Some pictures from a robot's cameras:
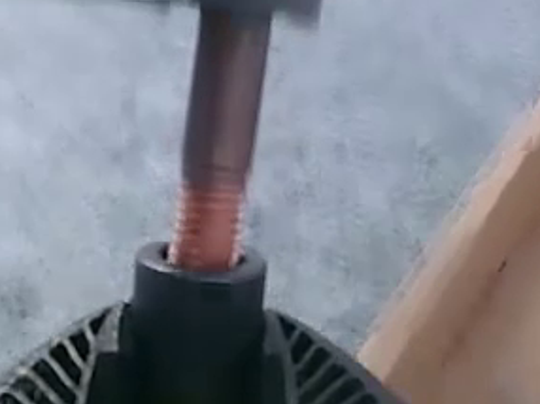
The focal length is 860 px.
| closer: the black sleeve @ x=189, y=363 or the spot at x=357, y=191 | The black sleeve @ x=189, y=363. |
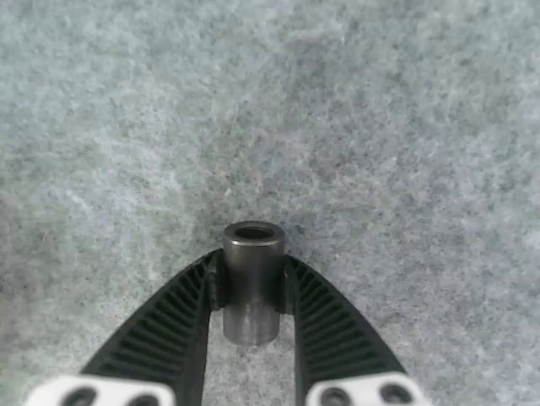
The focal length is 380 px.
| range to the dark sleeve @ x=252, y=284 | 0.110m. |
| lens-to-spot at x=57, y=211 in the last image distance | 0.127m. |
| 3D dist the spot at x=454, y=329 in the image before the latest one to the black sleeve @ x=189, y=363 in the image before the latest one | 0.101m. |
